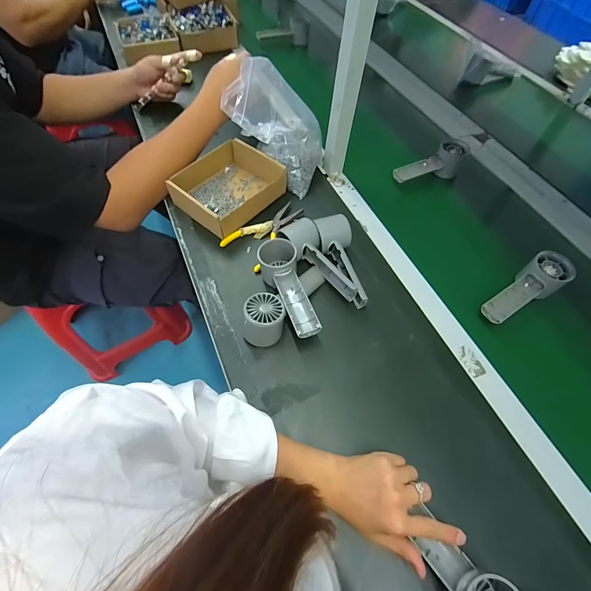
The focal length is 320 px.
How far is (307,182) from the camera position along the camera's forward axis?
600 millimetres

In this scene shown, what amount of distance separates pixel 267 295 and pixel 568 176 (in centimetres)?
101.6

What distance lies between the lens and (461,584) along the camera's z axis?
0.296m

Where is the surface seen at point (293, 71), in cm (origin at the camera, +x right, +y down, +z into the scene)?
(-0.7, -71.4, 102.4)

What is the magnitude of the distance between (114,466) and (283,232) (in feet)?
1.238

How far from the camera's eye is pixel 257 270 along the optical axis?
510 mm

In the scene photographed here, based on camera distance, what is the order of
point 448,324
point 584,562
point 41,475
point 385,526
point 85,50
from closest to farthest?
point 41,475, point 385,526, point 584,562, point 448,324, point 85,50

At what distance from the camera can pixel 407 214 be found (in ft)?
2.010

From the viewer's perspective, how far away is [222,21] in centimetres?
86.7

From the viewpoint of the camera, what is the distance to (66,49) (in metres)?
1.181

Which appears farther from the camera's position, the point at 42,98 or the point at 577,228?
the point at 42,98

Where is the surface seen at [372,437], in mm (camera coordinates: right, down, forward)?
(101, 186, 414)

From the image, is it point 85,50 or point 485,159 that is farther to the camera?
point 85,50

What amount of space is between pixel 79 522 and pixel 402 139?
92.7cm

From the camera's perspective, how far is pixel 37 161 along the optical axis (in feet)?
1.616

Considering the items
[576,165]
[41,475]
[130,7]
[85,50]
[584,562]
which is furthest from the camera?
[85,50]

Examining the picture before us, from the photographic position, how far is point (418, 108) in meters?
0.802

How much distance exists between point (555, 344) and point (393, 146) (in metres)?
0.579

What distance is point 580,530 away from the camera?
0.343 metres

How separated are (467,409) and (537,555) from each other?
0.153 m

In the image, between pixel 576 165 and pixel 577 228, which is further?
pixel 576 165

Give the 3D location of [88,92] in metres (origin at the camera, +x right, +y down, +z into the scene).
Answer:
(-0.476, -0.467, 0.742)

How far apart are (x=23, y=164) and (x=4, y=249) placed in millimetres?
238
